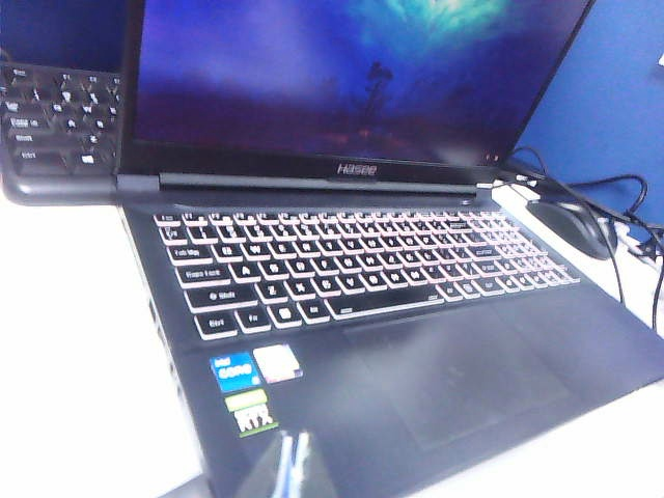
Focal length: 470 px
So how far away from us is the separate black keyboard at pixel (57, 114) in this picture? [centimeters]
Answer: 33.3 cm
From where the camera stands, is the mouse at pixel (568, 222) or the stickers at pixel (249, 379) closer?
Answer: the stickers
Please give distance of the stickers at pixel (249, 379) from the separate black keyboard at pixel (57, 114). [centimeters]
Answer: 25.1 cm
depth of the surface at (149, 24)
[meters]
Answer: 0.251 m
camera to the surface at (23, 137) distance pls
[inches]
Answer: 12.0 in
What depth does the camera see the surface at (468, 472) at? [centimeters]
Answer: 22.3 cm
